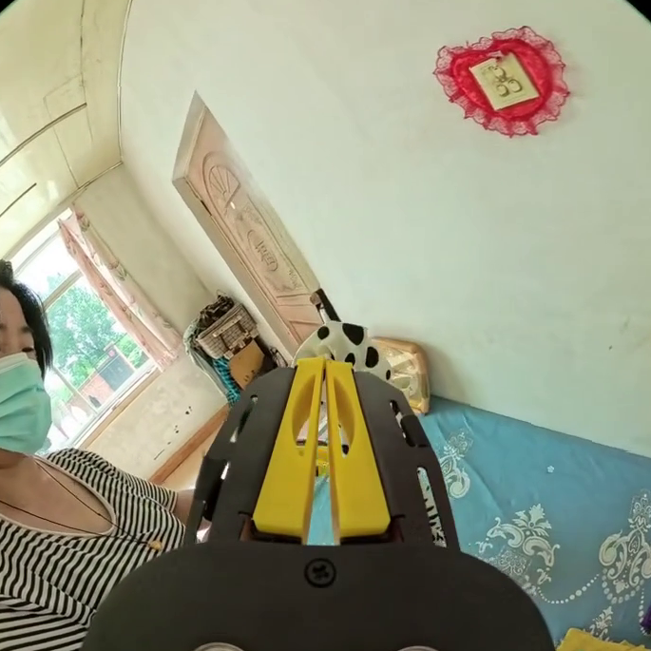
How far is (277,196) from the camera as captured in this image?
1.25 metres

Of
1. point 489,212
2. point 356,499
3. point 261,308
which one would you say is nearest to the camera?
point 356,499

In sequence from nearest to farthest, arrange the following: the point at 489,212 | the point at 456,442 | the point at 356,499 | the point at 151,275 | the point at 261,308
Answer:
the point at 356,499 < the point at 489,212 < the point at 456,442 < the point at 261,308 < the point at 151,275

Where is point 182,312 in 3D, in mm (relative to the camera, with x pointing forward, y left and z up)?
(3252, 1890, 225)

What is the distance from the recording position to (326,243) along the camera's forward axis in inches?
48.39

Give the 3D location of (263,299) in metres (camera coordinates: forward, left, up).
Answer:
(2.516, 0.590, 0.255)

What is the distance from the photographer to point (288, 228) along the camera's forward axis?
4.459 feet

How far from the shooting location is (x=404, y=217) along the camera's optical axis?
0.85 meters

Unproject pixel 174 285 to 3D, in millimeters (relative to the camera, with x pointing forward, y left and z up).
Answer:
(3212, 1998, 587)

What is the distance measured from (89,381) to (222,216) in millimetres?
2926

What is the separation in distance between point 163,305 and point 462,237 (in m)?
3.49

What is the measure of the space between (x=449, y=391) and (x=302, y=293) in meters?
1.17

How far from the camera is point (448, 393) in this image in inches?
47.91

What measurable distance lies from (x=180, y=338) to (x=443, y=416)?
3.19 metres

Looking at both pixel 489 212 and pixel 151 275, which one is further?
pixel 151 275

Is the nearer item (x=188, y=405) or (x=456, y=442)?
(x=456, y=442)

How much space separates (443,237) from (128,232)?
150.97 inches

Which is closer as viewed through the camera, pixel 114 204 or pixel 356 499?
pixel 356 499

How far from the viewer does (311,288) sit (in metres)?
1.74

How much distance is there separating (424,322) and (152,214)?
379.3 centimetres

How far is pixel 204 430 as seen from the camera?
3.43 m

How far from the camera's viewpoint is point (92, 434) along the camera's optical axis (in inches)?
100.56

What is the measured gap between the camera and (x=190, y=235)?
8.558ft
